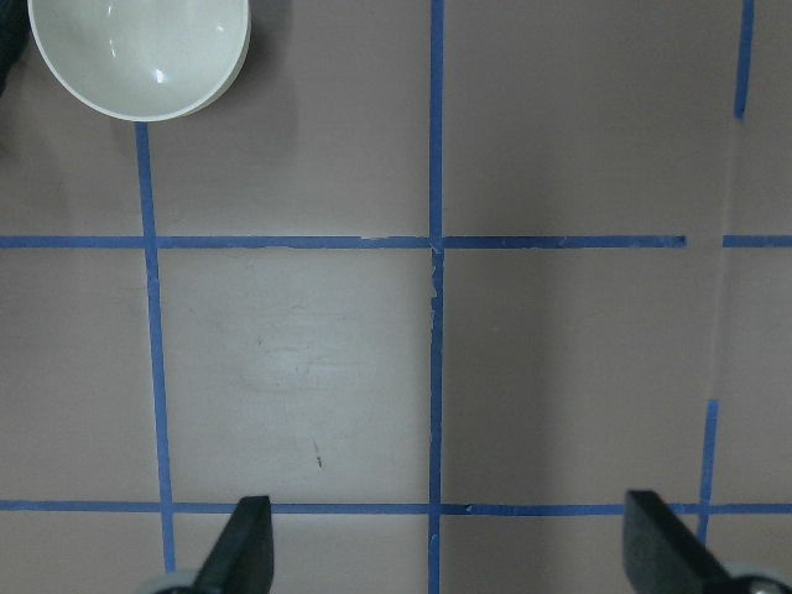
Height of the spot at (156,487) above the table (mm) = 0
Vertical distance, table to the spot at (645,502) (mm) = 364
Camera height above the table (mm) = 483
